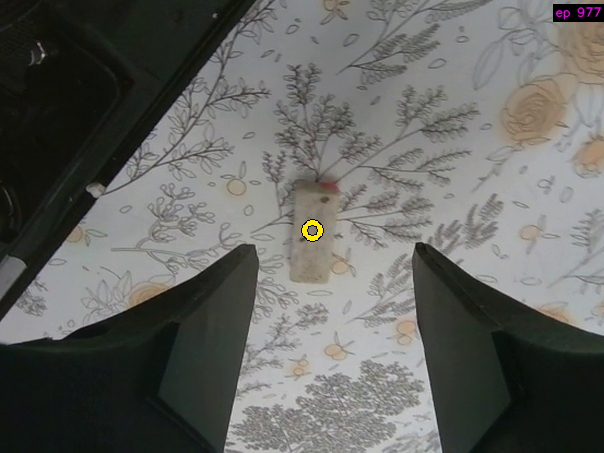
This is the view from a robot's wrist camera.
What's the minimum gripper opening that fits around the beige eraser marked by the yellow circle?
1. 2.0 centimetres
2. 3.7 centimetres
1
